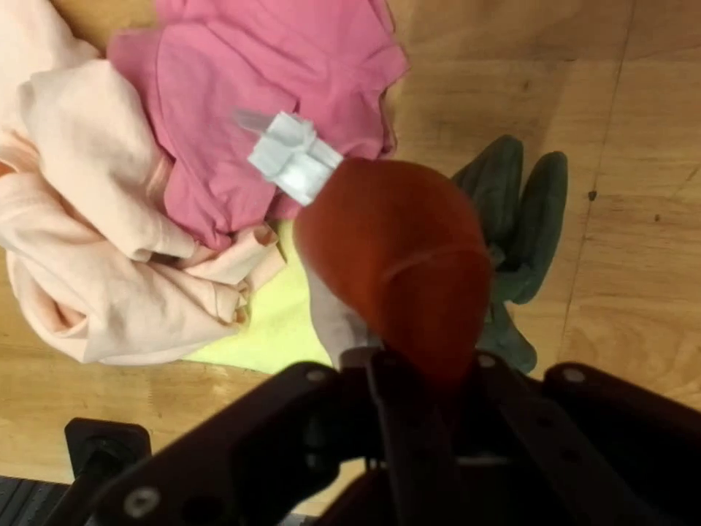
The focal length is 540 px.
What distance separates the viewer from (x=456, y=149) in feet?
1.13

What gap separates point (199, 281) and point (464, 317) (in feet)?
0.73

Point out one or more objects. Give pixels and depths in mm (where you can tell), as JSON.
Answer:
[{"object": "pink cloth", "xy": [280, 73], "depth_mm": 318}, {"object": "white tag", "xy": [293, 153]}, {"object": "yellow-green cloth", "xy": [287, 322], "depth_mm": 382}, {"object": "cream cloth", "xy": [82, 241], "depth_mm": 273}, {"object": "plush toy", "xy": [399, 248], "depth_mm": 130}, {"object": "dark green leaves", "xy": [500, 192]}]

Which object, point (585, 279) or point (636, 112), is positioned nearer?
point (636, 112)

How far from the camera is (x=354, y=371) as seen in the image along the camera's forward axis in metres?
0.13

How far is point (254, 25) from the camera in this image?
1.021 feet

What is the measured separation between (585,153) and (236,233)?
21.8cm

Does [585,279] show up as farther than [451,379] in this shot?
Yes

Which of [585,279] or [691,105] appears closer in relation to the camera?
[691,105]

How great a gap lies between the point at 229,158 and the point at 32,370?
11.67 inches

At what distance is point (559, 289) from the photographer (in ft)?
1.23

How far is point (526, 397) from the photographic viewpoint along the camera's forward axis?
0.357 ft

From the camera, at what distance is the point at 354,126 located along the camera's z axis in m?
0.31

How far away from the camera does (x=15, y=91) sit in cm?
34.3

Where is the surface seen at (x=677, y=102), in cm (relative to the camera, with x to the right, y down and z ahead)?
(18.8, -9.2, 32.5)

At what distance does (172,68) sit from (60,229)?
0.352ft

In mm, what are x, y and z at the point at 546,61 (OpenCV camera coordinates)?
(113, -117, 322)

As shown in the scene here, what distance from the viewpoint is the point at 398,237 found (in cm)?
13.2
